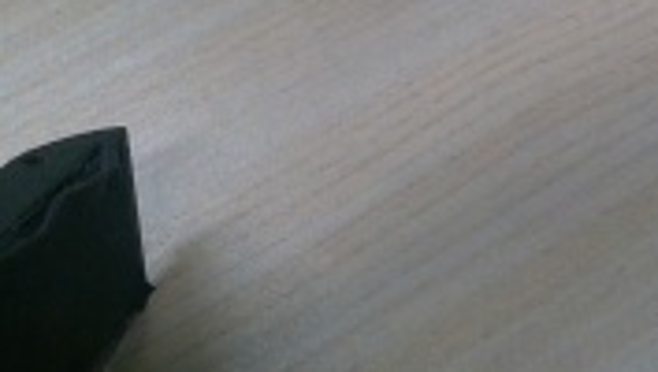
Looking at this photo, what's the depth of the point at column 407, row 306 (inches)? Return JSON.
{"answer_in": 4.1}
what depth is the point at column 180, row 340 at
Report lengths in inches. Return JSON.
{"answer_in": 4.2}
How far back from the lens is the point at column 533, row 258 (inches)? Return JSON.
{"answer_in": 4.1}
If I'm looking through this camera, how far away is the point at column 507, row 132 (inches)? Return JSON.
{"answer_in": 4.3}
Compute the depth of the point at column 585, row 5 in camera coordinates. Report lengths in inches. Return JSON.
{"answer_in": 4.6}
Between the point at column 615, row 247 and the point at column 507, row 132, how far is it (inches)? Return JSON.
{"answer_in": 0.8}
